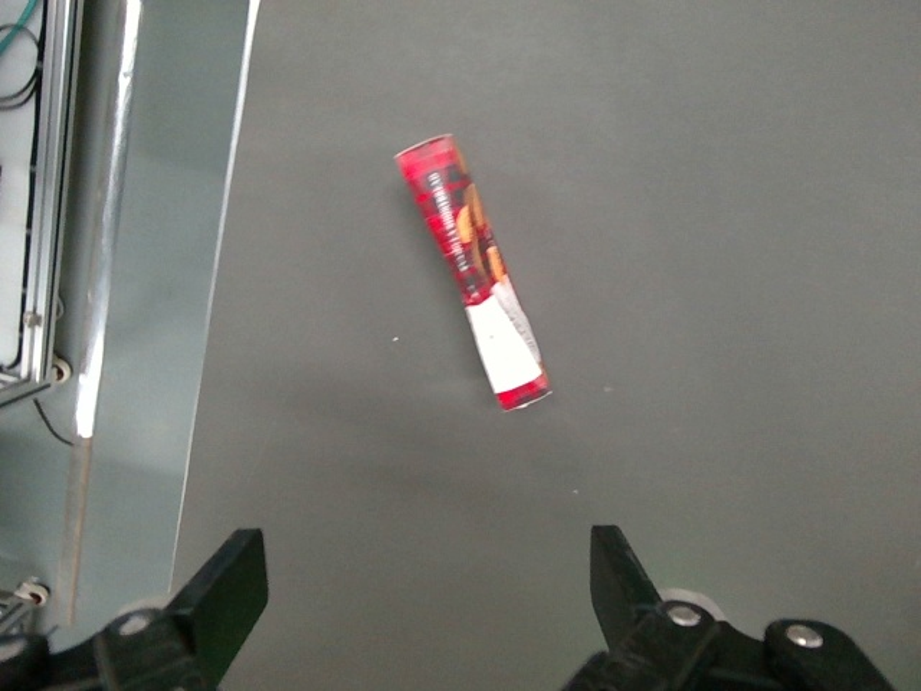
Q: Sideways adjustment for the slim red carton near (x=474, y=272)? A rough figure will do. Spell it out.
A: two centimetres right
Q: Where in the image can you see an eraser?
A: not in frame
